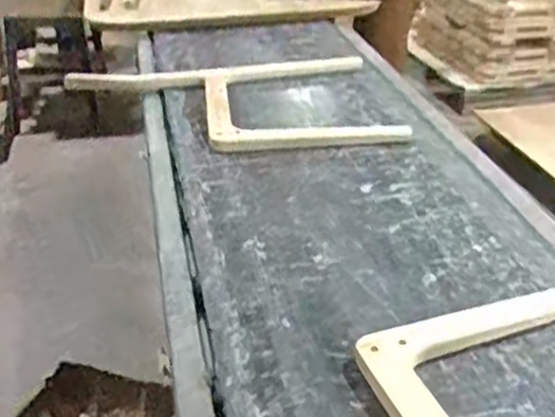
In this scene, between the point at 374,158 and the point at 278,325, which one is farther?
the point at 374,158

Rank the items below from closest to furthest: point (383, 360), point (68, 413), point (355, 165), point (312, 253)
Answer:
point (383, 360) → point (312, 253) → point (355, 165) → point (68, 413)

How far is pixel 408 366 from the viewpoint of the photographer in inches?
38.07

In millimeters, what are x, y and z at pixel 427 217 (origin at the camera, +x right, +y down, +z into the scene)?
(269, 16, 1339)

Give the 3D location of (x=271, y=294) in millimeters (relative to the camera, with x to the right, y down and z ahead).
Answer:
(-10, 131, 1136)

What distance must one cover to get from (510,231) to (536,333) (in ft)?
0.992

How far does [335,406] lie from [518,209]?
0.662 m

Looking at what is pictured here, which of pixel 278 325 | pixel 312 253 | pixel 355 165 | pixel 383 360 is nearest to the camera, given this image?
pixel 383 360

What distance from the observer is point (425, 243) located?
1.278m

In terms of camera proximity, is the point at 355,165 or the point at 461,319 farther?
the point at 355,165

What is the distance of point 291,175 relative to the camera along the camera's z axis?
1.521 m

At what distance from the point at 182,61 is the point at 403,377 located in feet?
5.598

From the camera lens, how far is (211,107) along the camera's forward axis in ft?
5.642

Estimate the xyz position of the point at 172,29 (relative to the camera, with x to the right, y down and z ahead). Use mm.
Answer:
(-334, -571, 2393)

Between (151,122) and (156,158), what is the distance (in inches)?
14.34

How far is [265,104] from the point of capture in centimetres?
187.5

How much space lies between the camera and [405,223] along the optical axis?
1332mm

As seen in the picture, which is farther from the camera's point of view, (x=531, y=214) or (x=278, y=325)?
(x=531, y=214)

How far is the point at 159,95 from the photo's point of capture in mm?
1913

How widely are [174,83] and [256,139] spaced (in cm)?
39.4

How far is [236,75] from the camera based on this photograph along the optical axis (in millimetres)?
1959

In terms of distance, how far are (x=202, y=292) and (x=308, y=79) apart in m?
1.024

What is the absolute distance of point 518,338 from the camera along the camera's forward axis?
1.034 metres
